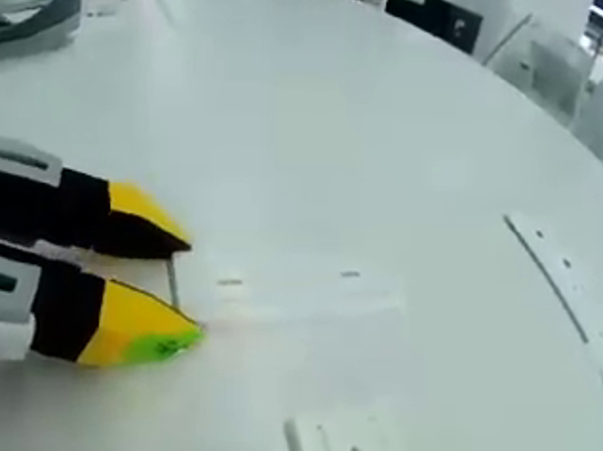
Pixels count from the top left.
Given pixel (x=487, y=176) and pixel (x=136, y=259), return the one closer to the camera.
pixel (x=136, y=259)

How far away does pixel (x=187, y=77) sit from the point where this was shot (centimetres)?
37.8 cm

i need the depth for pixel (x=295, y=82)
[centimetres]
42.3 cm

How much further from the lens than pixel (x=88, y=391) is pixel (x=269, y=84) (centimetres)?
27.5 cm

